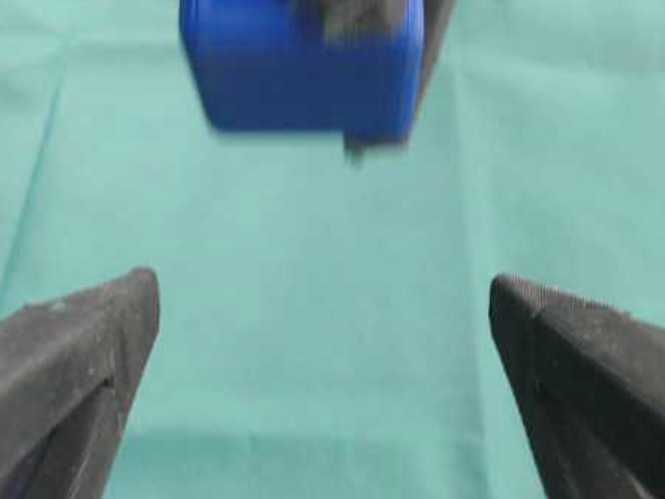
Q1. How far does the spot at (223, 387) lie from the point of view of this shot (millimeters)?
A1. 441 millimeters

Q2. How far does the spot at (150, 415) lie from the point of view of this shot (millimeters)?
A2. 430 millimeters

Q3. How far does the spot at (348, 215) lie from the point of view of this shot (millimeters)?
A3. 508 millimeters

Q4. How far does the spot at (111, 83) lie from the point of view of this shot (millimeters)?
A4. 555 millimeters

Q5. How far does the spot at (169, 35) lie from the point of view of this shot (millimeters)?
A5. 583 millimeters

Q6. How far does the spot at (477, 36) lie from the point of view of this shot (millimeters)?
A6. 599 millimeters

